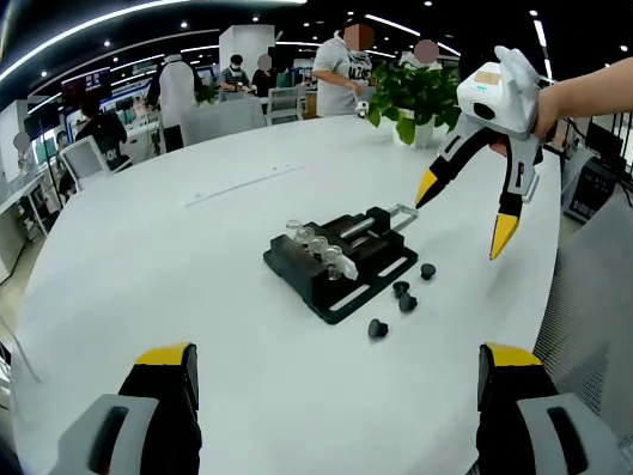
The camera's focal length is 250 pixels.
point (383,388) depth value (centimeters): 17.2
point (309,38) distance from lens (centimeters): 454.4
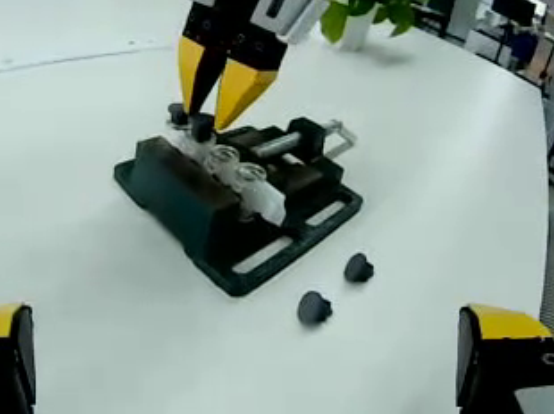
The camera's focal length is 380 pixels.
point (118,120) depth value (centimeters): 32.1
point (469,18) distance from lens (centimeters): 379.9
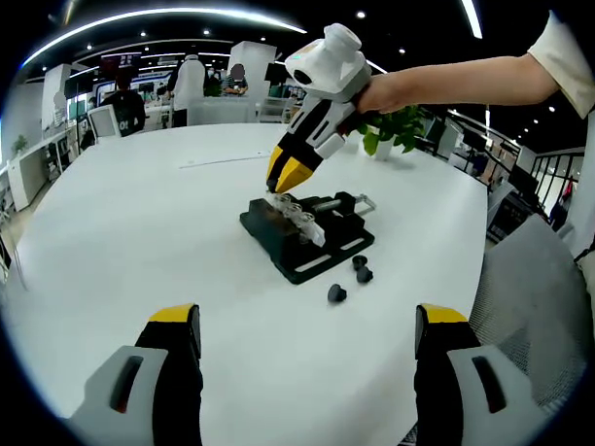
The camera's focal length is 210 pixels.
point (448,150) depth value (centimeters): 337.3
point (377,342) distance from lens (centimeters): 15.5
